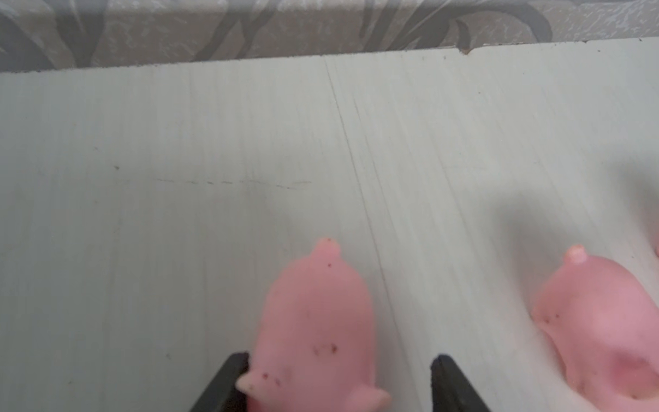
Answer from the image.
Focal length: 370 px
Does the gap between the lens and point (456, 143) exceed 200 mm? Nope
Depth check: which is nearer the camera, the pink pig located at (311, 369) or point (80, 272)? The pink pig located at (311, 369)
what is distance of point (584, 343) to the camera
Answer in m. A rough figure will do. Roughly 0.10 m
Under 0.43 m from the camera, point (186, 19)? Yep
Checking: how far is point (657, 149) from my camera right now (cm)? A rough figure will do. Roughly 16 cm
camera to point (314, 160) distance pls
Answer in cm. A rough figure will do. Roughly 14 cm
